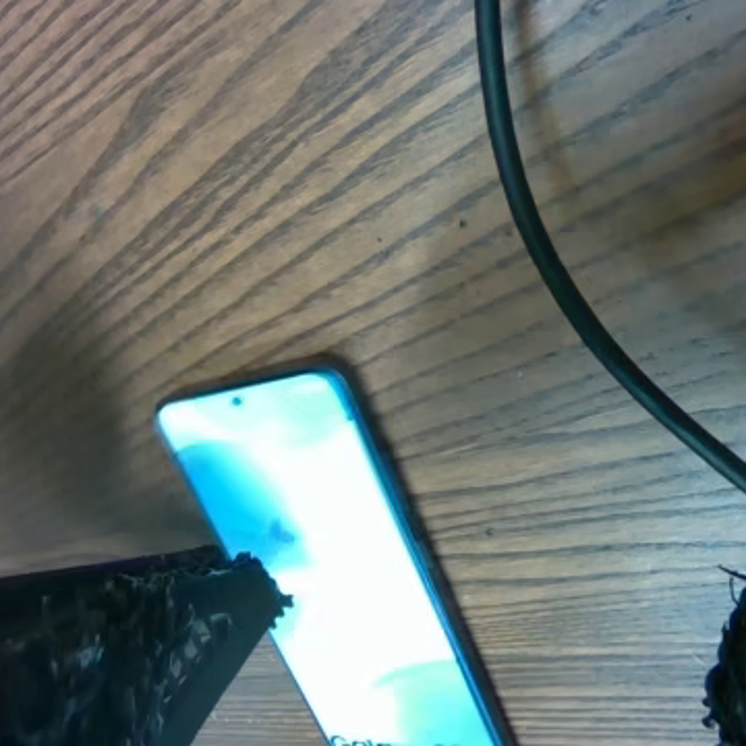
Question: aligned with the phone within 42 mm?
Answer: No

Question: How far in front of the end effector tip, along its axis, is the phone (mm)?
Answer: Approx. 97 mm

